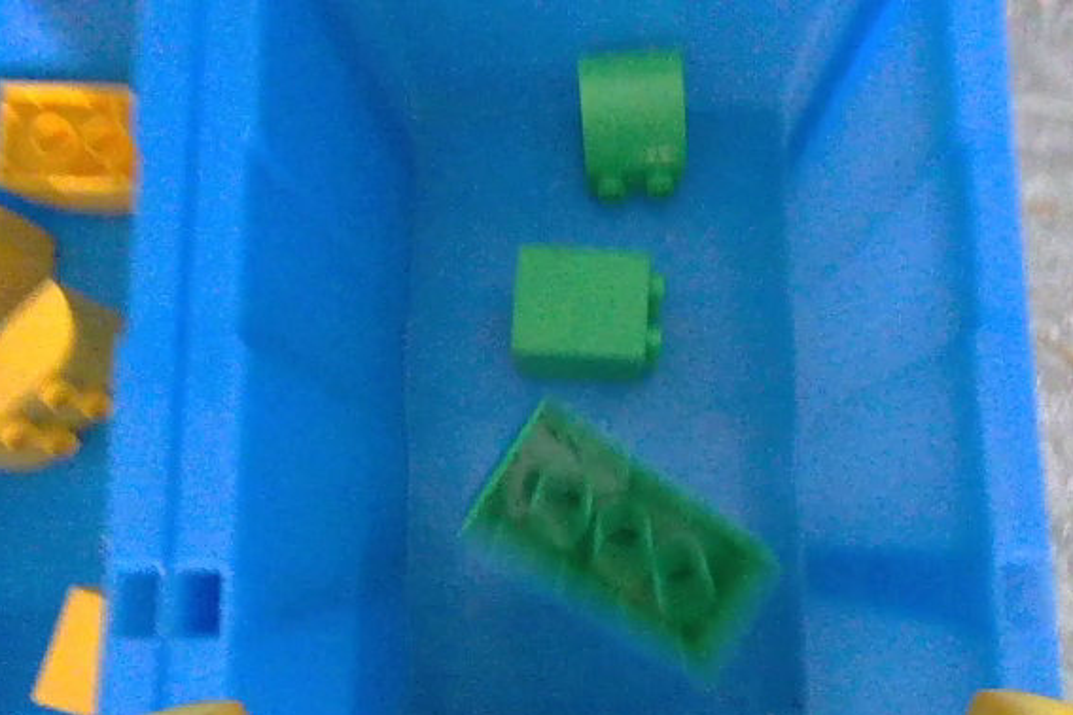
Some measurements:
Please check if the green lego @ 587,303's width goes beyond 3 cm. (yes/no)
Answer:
Yes
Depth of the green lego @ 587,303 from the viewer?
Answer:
21.4 cm
